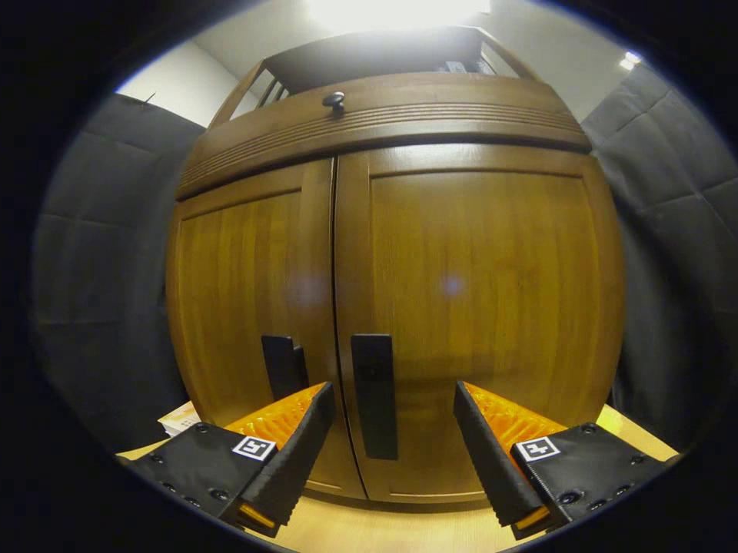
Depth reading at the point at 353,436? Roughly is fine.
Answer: 20 centimeters
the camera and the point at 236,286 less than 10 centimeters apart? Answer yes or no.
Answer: no
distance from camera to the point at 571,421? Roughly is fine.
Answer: 14 centimeters
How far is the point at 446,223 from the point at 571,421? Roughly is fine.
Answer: 26 centimeters
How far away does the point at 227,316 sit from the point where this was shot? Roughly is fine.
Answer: 25 centimeters
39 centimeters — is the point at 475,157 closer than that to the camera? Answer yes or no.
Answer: yes
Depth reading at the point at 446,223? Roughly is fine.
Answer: 19 centimeters
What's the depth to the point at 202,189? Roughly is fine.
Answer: 28 centimeters
